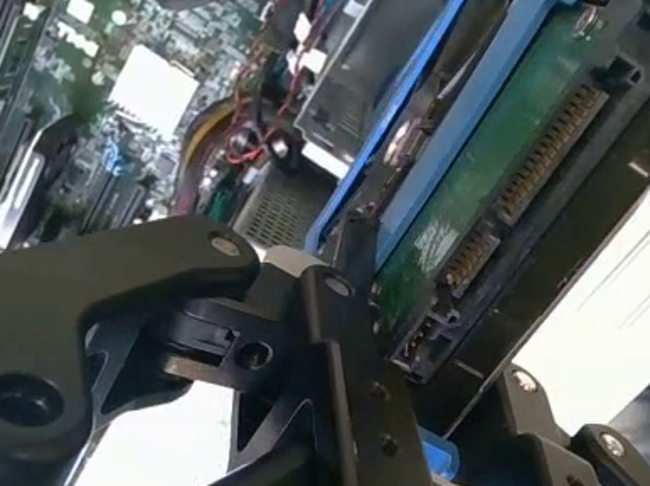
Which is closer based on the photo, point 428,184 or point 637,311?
point 428,184

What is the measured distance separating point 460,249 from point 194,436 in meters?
0.531

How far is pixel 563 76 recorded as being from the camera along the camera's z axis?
109 mm

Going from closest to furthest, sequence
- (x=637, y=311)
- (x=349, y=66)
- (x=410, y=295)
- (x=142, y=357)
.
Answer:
(x=142, y=357) < (x=410, y=295) < (x=349, y=66) < (x=637, y=311)

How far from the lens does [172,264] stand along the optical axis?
100 millimetres

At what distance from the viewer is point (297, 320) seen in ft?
0.352

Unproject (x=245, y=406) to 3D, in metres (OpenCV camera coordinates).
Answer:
(-0.013, 0.027, 0.111)

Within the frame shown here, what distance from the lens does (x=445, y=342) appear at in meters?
0.118

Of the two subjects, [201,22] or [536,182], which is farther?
[201,22]

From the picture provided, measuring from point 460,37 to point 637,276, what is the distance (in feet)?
1.396

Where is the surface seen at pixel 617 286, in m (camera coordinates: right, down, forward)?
(0.241, 0.036, 0.532)

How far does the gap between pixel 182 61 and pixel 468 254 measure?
0.384 meters

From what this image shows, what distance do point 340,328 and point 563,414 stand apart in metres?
0.552

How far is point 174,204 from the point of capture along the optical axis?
424mm

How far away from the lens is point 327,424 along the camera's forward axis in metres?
0.084

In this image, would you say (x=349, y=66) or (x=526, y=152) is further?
(x=349, y=66)

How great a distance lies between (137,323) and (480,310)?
5.7 centimetres

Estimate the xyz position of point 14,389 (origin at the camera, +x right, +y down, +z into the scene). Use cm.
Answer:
(-3.2, 1.5, 7.1)

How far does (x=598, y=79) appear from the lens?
10.3 cm

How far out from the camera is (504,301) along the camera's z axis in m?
0.114

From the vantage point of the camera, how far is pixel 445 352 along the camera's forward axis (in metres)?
0.119

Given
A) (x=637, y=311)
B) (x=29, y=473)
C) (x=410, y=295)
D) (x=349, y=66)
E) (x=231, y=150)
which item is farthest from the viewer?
(x=637, y=311)
